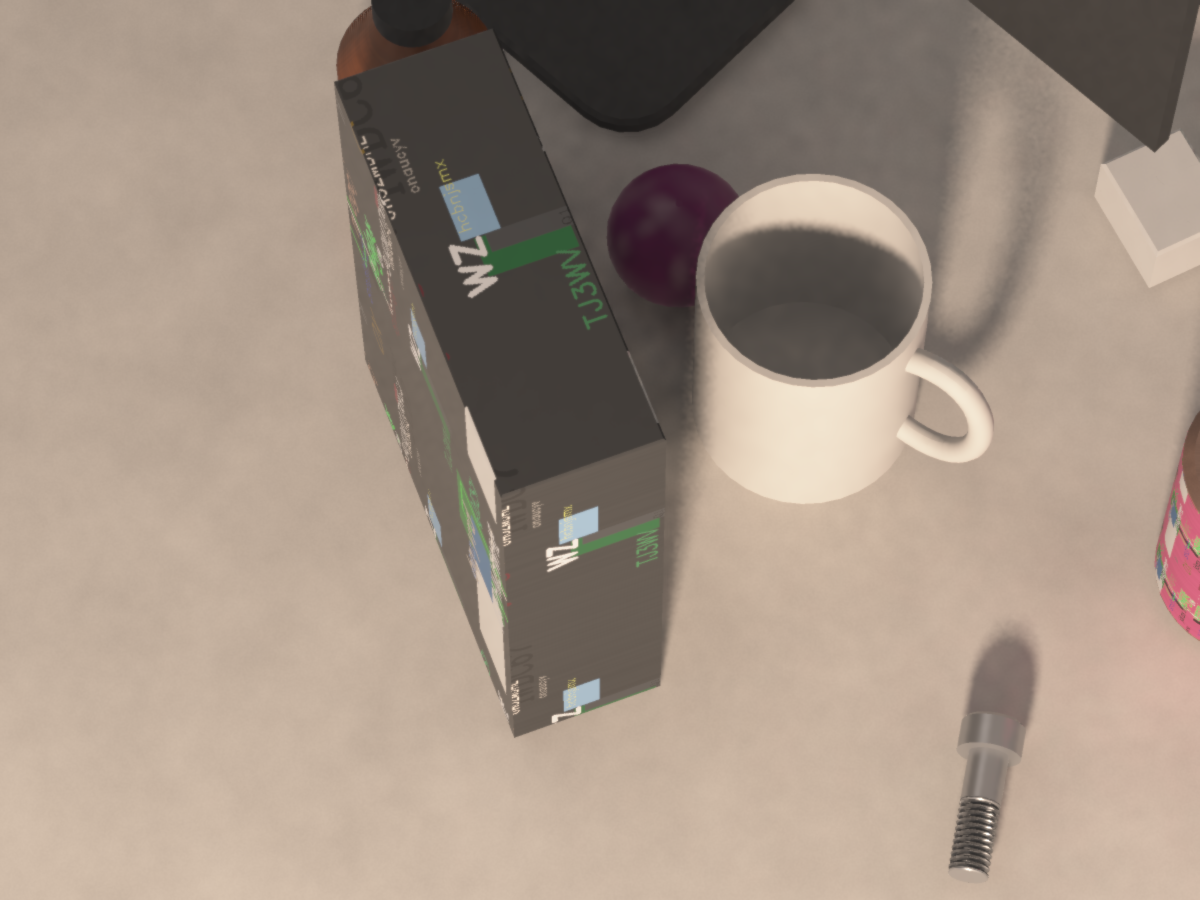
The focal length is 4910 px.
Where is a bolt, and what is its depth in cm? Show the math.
Location: (982, 789)
Edge pixels: (967, 882), (995, 712)
Size in the image = sqrt((995 - 967)^2 + (882 - 712)^2) = 172 px
Actual size: about 6.5 cm
Distance from the camera = focal length * actual size / size in the image = 4910 * 6.5 / 172 = 185.6 cm
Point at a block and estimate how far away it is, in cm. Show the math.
Location: (1155, 206)
Edge pixels: (1133, 149), (1189, 269)
Size in the image = sqrt((1189 - 1133)^2 + (269 - 149)^2) = 132 px
Actual size: about 5.3 cm
Distance from the camera = focal length * actual size / size in the image = 4910 * 5.3 / 132 = 197.1 cm
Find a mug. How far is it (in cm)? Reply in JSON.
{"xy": [818, 317], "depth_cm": 194.7}
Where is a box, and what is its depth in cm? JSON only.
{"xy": [506, 381], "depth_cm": 167.9}
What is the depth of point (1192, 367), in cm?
194.2
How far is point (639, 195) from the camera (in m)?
1.915
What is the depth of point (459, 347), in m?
1.684
